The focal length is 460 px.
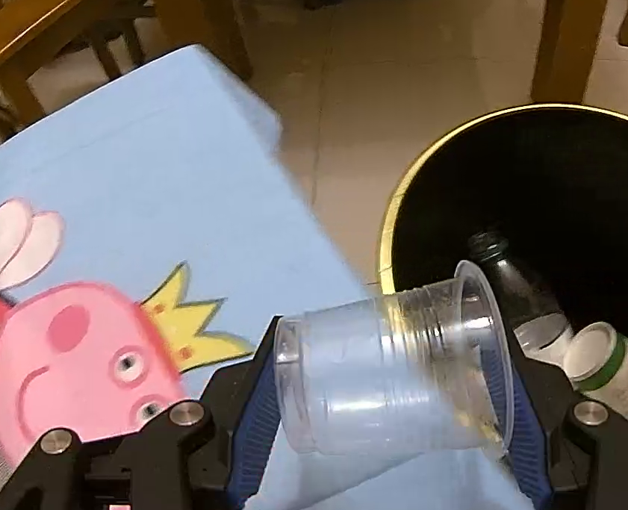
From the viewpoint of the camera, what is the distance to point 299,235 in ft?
0.723

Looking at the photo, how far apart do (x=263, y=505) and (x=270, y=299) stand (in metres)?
0.089

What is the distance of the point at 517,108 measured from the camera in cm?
27.5

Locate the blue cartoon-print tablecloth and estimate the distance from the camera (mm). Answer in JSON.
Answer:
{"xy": [122, 183], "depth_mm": 266}

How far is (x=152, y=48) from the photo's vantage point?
4.232 ft

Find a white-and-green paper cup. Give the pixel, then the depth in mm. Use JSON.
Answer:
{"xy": [614, 374], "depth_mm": 275}

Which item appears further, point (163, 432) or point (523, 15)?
point (523, 15)

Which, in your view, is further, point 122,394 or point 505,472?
point 122,394

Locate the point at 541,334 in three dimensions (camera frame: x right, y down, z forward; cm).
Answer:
(18.0, 6.8, 33.3)

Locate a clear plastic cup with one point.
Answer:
(382, 369)

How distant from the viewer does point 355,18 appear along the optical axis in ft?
4.038

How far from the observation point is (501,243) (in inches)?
13.71

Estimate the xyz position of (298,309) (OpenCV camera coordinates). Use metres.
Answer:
(-0.007, 0.024, 0.198)

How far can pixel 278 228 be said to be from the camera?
0.737ft

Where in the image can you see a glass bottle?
(520,287)

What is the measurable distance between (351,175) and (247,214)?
2.261ft

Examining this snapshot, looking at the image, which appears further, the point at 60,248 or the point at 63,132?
the point at 63,132

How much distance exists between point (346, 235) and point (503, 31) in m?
0.786

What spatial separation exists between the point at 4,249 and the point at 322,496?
24.4 centimetres

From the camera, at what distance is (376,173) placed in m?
0.889

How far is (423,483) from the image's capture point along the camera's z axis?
14.7 cm
